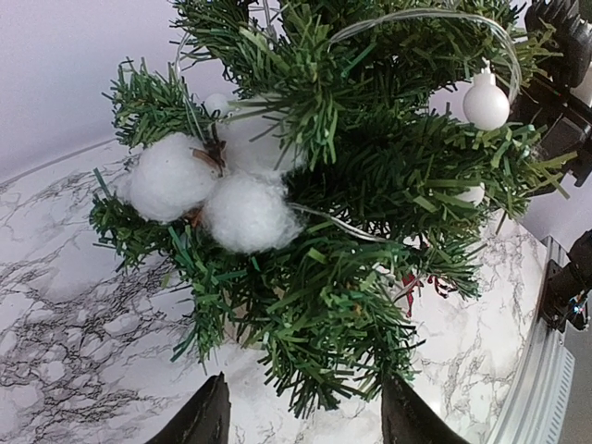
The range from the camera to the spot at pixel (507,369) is 33 centimetres.
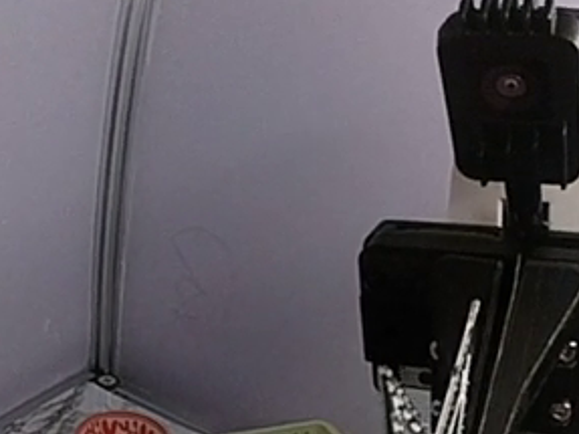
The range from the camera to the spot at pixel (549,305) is 17 centimetres.
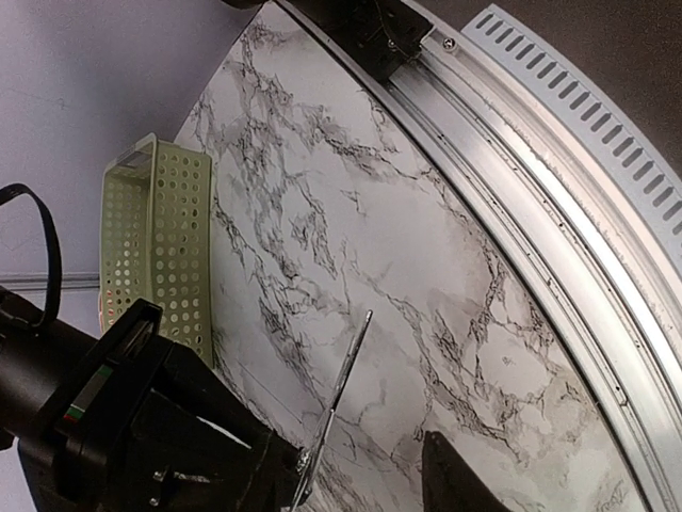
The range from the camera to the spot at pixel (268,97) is 35 centimetres.
